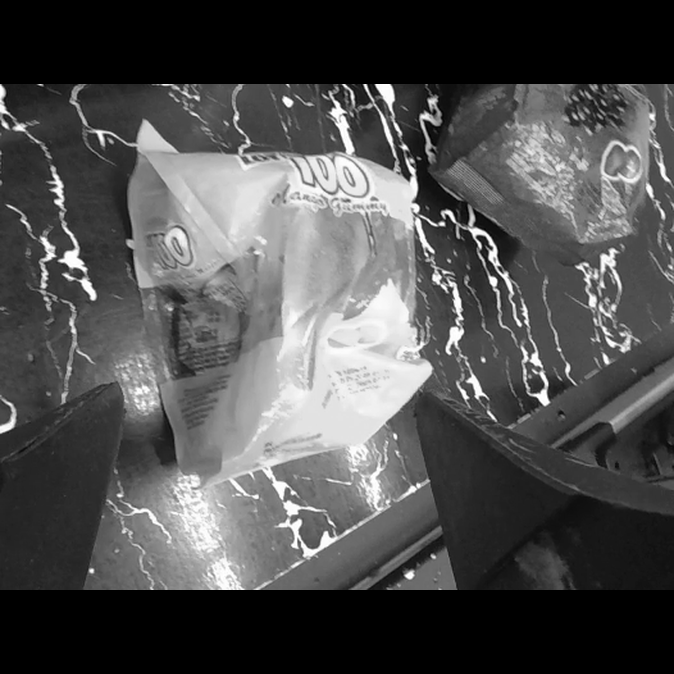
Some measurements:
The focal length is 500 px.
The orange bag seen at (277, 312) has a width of 13.9 centimeters.
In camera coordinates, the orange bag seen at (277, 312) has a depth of 19.7 centimeters.
